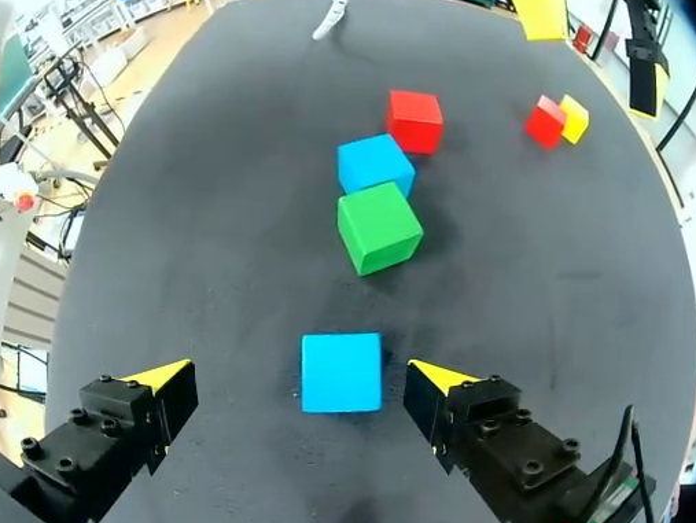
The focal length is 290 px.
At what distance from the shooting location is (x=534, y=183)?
17.5 cm

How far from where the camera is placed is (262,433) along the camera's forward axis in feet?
0.377

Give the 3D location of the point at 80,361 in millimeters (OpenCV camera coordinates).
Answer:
(-168, 66, 117)

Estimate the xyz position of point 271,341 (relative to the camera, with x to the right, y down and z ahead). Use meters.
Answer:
(-0.036, 0.038, 0.132)

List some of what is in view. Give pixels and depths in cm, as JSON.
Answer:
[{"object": "light blue cube", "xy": [343, 371], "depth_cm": 10.1}, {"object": "green cube", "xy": [379, 227], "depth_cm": 12.4}, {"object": "red cube", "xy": [415, 120], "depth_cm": 15.3}]

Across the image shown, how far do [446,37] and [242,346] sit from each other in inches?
14.69

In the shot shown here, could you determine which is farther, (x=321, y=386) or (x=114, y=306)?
(x=114, y=306)

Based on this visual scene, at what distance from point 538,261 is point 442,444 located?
0.132 metres

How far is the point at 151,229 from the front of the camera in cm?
15.3

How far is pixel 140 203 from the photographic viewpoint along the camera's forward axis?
0.160 meters

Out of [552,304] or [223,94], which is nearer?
[552,304]

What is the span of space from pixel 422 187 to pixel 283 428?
0.498 feet

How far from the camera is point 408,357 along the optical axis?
131 millimetres

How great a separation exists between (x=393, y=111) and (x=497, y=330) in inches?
5.31

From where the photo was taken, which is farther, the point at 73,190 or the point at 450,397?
the point at 73,190

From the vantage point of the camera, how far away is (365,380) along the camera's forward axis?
0.100 m

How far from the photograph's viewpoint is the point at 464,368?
129mm

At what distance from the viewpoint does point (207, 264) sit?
14.6cm
